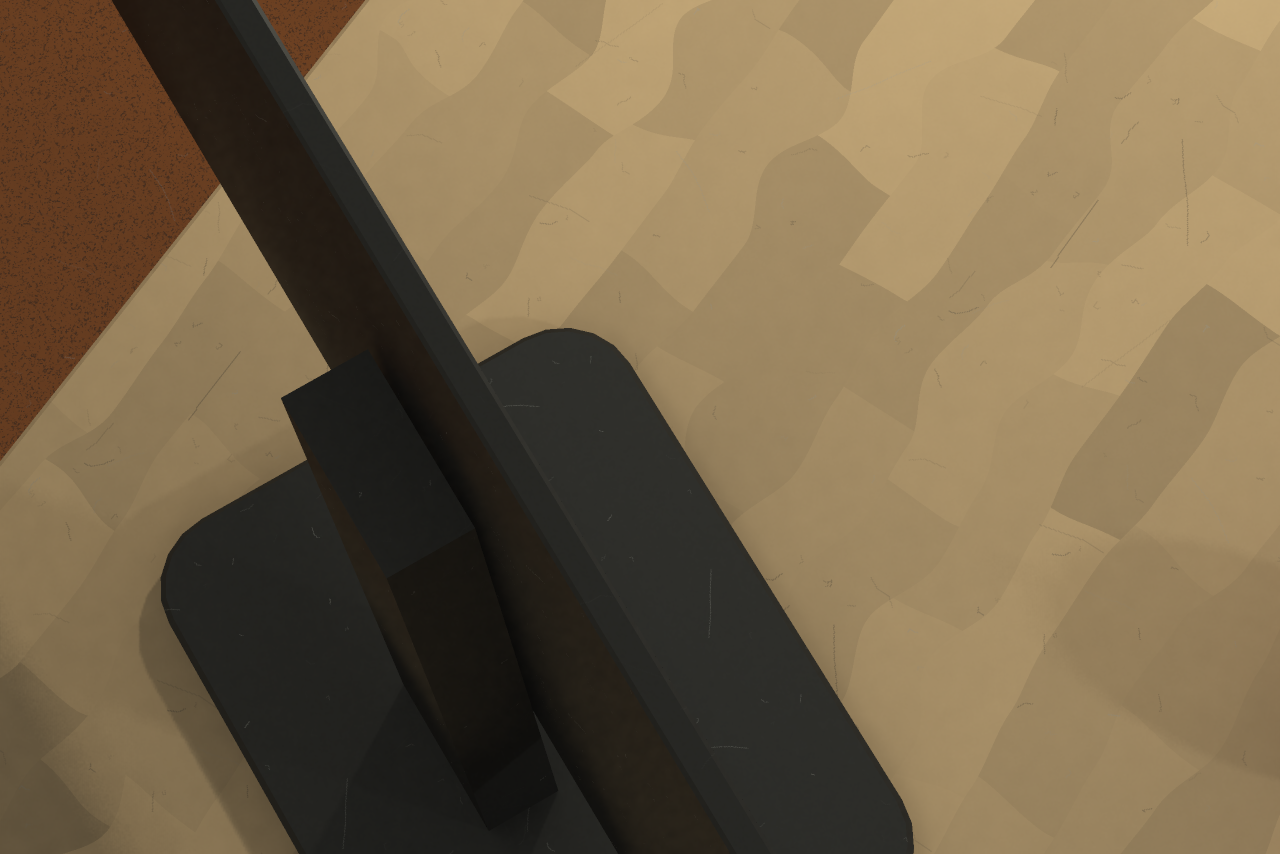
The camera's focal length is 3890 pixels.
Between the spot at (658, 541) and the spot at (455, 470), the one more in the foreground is the spot at (455, 470).
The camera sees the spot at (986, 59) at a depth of 1.30m.
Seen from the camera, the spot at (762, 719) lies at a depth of 1.22m.
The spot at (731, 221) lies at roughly 1.28m from the camera.
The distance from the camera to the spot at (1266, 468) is 1.24m.
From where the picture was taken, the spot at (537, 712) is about 1.13m away.
